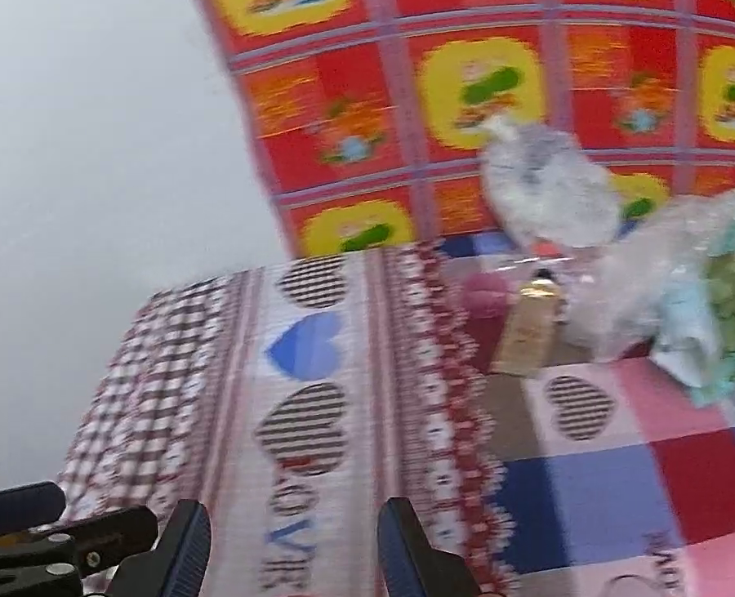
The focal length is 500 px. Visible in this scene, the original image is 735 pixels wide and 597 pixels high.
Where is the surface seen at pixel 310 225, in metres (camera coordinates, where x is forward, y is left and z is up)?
(0.523, 0.058, 0.076)

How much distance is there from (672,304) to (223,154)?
41.4 cm

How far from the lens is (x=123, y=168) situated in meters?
0.482

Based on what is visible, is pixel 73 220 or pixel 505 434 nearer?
pixel 505 434

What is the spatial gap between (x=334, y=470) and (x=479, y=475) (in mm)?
97

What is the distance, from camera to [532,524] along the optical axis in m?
0.271

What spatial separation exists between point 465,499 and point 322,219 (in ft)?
1.055

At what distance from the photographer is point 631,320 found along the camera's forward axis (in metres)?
0.326

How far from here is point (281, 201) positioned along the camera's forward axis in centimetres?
50.6

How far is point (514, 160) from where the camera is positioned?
436 mm

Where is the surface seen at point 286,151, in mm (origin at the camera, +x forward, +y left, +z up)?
(471, 74, 144)

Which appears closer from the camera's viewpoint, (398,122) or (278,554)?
(278,554)

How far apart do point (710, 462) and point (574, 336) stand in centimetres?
14.6

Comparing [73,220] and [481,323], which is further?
[73,220]

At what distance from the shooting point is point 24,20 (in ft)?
1.209

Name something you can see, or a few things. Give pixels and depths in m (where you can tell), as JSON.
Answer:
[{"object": "crumpled clear plastic bag", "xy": [550, 184]}, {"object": "small tan tube", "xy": [527, 334], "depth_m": 0.392}]

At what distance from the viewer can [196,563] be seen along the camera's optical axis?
0.312ft

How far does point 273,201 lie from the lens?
19.93 inches
